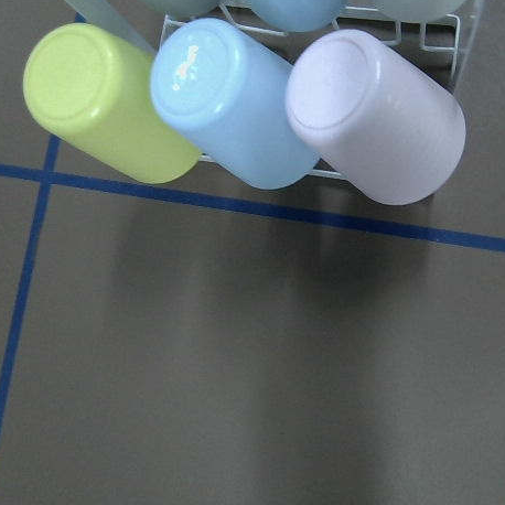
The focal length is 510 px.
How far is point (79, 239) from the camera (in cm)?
40.9
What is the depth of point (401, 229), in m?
0.380
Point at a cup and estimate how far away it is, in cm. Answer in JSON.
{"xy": [372, 114], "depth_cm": 22.9}
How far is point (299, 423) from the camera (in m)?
0.376
